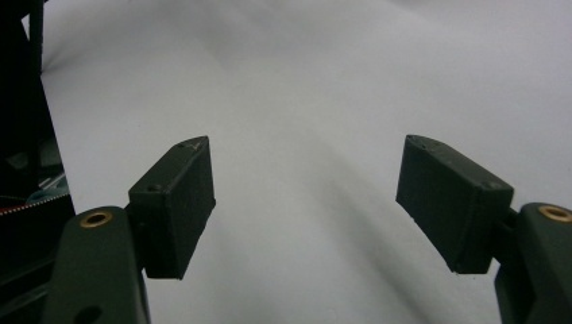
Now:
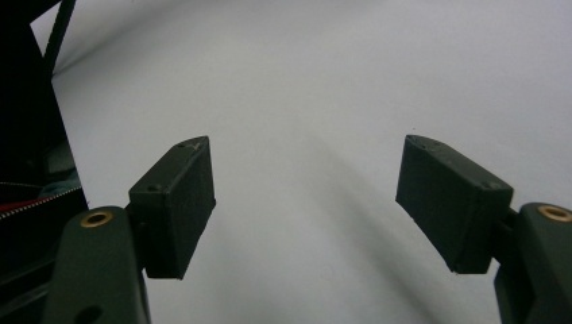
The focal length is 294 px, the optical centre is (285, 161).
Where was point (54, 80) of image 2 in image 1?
[43, 77]
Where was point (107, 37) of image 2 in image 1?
[99, 33]
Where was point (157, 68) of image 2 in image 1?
[150, 68]
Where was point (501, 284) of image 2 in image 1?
on the gripper
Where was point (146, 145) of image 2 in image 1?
[138, 150]
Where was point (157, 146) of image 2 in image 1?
[149, 151]
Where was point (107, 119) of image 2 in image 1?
[98, 121]
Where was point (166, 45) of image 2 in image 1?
[161, 43]
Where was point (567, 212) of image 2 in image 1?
on the gripper
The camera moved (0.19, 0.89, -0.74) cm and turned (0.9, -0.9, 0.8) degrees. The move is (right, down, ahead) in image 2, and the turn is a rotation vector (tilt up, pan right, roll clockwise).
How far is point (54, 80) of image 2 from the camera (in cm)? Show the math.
Same point in image 1: (43, 77)
Lens distortion: small
Corrected for the turn = (43, 77) rotated by (-0.9, 0.9, -0.8) degrees = (51, 86)
Parallax in y = 86 - 80 = 6 px, too small to triangulate
Estimated depth ≈ 32.4 cm
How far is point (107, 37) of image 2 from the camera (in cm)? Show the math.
Same point in image 1: (99, 33)
Lens distortion: small
Corrected for the turn = (99, 33) rotated by (-0.9, 0.9, -0.8) degrees = (105, 42)
Parallax in y = 42 - 37 = 5 px, too small to triangulate
Estimated depth ≈ 33.9 cm
